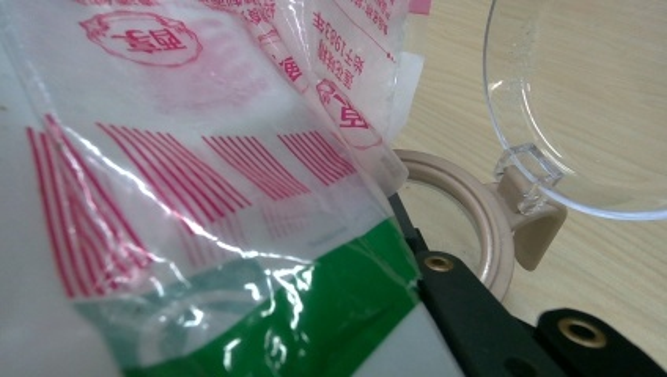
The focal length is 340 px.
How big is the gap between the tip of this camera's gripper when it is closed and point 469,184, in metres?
0.045

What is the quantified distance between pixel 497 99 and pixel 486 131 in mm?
157

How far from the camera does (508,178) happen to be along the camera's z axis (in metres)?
0.120

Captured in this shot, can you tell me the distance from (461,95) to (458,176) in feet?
0.623

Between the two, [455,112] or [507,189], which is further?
[455,112]

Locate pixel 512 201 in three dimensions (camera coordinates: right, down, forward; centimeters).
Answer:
(6.4, 0.5, 12.1)

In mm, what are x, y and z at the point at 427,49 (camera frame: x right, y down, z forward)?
(94, -138, 340)

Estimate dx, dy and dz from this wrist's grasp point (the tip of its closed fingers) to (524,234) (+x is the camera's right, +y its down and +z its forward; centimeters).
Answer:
(7.6, 1.4, 3.8)

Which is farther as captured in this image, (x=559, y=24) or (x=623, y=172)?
(x=559, y=24)

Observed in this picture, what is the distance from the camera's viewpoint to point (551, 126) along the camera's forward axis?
25.5cm

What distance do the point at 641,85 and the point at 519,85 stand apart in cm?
23.5

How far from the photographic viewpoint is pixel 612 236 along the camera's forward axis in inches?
7.82

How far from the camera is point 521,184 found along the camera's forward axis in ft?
0.381

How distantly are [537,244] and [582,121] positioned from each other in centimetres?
15.9

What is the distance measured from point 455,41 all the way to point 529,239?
257mm

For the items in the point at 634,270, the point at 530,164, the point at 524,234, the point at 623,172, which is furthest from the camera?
the point at 623,172

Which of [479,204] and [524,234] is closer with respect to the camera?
[479,204]

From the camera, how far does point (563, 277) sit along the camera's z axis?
0.189 meters

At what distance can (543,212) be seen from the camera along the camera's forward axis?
122 millimetres

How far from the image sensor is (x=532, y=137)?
0.381ft

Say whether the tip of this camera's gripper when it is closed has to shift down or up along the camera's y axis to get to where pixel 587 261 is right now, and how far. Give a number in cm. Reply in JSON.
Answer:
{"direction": "down", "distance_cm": 3.5}

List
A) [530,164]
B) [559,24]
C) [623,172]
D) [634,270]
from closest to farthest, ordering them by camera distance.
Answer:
[530,164], [634,270], [623,172], [559,24]

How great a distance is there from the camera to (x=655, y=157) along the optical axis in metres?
0.225

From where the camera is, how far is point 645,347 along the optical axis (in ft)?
0.539

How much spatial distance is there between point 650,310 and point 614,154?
108 mm

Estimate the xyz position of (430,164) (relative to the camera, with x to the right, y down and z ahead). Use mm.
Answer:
(38, -9, 132)
